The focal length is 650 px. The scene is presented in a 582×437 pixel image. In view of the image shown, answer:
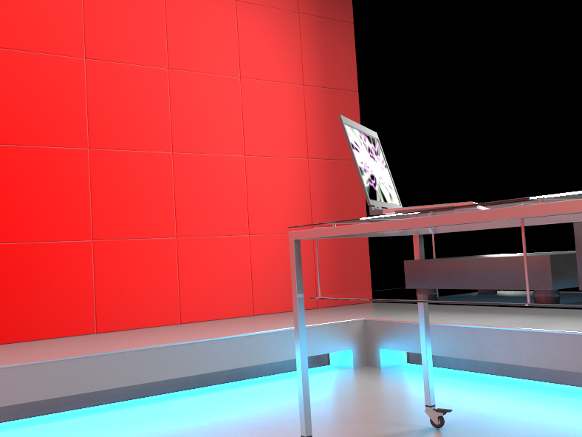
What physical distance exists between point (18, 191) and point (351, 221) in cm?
218

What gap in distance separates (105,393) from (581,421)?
1.90 m

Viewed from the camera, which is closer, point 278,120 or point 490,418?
point 490,418

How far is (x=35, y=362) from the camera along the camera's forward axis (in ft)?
8.22

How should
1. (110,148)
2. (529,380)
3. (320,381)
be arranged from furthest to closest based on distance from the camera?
1. (110,148)
2. (320,381)
3. (529,380)

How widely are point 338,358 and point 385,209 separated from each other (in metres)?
1.98

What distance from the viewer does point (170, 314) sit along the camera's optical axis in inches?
147

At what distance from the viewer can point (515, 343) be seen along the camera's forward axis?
2771 millimetres

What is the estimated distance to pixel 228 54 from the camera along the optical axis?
4096mm

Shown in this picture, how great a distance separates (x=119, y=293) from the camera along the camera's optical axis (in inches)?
140

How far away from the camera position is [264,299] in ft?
13.5

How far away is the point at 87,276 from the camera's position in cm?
346

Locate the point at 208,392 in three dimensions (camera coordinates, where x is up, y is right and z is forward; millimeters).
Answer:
(-801, -381, 3013)

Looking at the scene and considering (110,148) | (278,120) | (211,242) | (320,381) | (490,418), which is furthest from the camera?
(278,120)

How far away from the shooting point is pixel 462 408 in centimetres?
248

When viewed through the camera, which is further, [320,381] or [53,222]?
[53,222]

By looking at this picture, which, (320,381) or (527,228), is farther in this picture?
(527,228)

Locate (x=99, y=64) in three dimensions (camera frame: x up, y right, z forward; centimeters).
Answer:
(85, -107, 359)

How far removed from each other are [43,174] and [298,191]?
1.65m

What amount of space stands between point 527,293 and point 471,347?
1.69 meters

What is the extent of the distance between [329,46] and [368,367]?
7.49 ft

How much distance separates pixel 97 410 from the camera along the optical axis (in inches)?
108

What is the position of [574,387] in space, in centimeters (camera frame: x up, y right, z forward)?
(-69, 116, 274)
